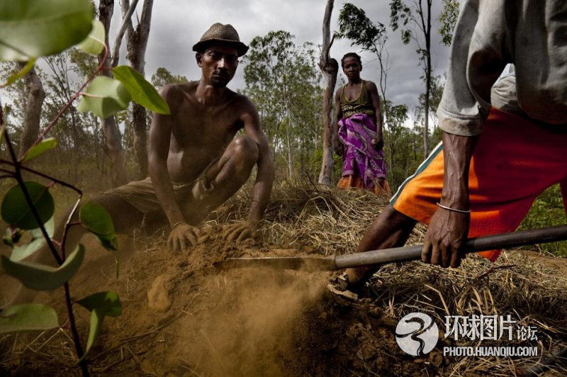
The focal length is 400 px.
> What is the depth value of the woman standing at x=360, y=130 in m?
3.61m.
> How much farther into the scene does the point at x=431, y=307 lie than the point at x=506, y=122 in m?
0.24m.
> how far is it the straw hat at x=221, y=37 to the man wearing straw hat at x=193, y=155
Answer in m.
0.60m.
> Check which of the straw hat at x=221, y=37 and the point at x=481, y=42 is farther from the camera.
The straw hat at x=221, y=37.
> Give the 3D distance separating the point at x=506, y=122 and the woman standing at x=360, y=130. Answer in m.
2.43m.
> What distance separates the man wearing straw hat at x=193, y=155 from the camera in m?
2.06m.
